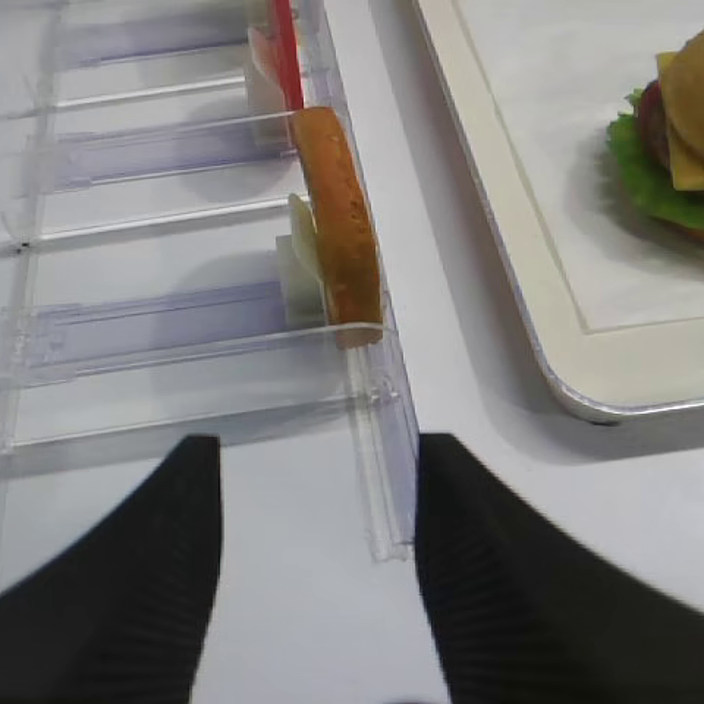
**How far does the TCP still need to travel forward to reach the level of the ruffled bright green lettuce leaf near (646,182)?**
26.3 cm

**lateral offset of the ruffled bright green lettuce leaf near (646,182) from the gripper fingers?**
Right by 17.0 cm

